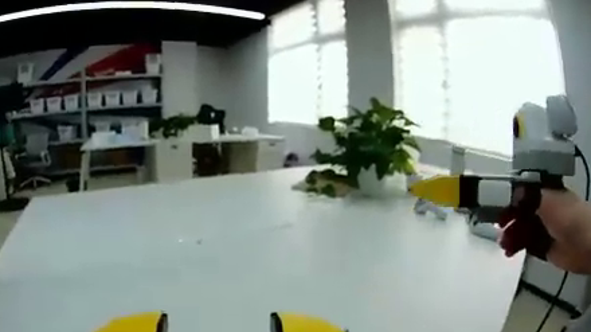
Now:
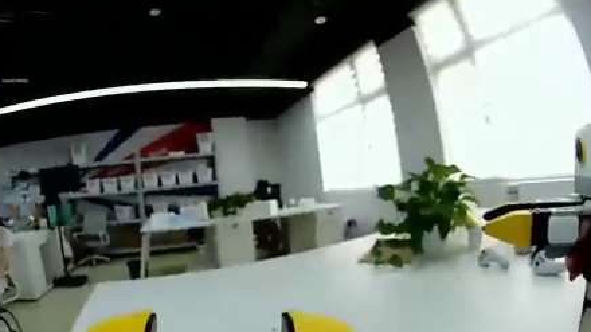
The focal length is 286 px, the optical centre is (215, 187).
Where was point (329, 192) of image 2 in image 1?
[274, 124]
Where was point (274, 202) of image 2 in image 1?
[216, 127]
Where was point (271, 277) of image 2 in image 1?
[203, 193]
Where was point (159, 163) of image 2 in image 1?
[104, 82]
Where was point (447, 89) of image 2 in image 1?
[409, 47]
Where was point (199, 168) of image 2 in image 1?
[144, 89]
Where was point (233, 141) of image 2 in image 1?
[181, 64]
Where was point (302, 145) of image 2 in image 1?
[252, 75]
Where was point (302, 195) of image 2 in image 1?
[246, 124]
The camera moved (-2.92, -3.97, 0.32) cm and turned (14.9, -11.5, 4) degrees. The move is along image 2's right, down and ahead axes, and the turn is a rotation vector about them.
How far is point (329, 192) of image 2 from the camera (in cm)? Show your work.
Match in image 1: (274, 124)
Lens distortion: too large to triangulate
Estimated depth ~ 432.1 cm
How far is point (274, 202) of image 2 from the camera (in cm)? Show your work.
Match in image 1: (216, 127)
Lens distortion: small
With the camera's turn undone = (216, 127) rotated by (-14.9, 11.5, -4) degrees = (272, 200)
Disparity in x = 272 - 274 = -2 px, too small to triangulate
Estimated depth ~ 336.5 cm
